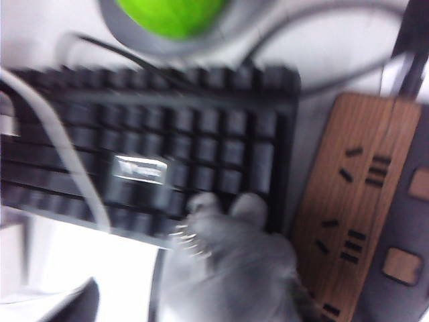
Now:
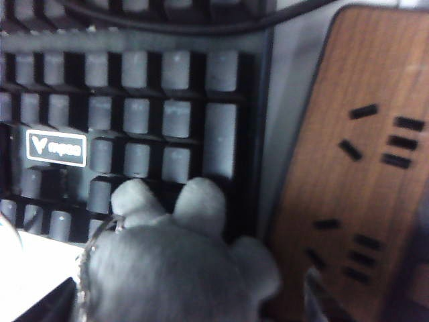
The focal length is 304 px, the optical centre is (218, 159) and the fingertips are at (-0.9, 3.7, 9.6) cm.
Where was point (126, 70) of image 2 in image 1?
[204, 121]
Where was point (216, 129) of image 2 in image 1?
[260, 160]
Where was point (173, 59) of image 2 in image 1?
[236, 116]
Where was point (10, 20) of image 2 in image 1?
[125, 86]
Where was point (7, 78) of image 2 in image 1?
[117, 121]
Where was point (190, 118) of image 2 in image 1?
[244, 152]
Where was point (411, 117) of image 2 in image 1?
[383, 157]
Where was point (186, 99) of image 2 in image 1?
[241, 140]
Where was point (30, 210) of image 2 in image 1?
[119, 212]
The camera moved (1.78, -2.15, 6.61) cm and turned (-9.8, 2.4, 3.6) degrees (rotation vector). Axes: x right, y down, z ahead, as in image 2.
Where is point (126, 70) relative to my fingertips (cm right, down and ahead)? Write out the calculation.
Same point in image 1: (204, 121)
Lens distortion: small
Corrected for the turn = (204, 121) rotated by (9.8, -2.4, -3.6) degrees = (186, 68)
Parallax in x = 186 − 126 = 60 px
Pixels from centre = 186 − 218 = -32 px
Depth = (focal length × move right − pixels from centre × move ahead) ÷ parallax = (304 × 1.78 − (-32) × 6.61) ÷ 60 = (541.12 − (-211.52)) ÷ 60 = 752.64 ÷ 60 = 12.5 cm
Right of the camera = (x − centre x) × depth ÷ focal length = (126 − 218) × 12.5 ÷ 304 = -3.8 cm
Down from the camera = (y − centre y) × depth ÷ focal length = (70 − 159) × 12.5 ÷ 304 = -3.7 cm
Offset = (right, down, depth) − fingertips = (-3.8, -3.7, 12.5) − (-0.9, 3.7, 9.6) = (-2.9, -7.4, 2.9) cm
If I closed now, would that point be between the fingertips? no
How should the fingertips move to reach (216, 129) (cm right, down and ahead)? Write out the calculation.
Same point in image 1: (260, 160)
Lens distortion: small
Corrected for the turn = (260, 160) rotated by (9.8, -2.4, -3.6) degrees = (246, 105)
Parallax in x = 246 − 216 = 30 px
Pixels from centre = 246 − 218 = 28 px
Depth = (focal length × move right − pixels from centre × move ahead) ÷ parallax = (304 × 1.78 − 28 × 6.61) ÷ 30 = (541.12 − 185.08) ÷ 30 = 356.04 ÷ 30 = 11.9 cm
Right of the camera = (x − centre x) × depth ÷ focal length = (216 − 218) × 11.9 ÷ 304 = -0.1 cm
Down from the camera = (y − centre y) × depth ÷ focal length = (129 − 159) × 11.9 ÷ 304 = -1.2 cm
Offset = (right, down, depth) − fingertips = (-0.1, -1.2, 11.9) − (-0.9, 3.7, 9.6) = (0.8, -4.9, 2.3) cm
If I closed now, would that point be between the fingertips? no
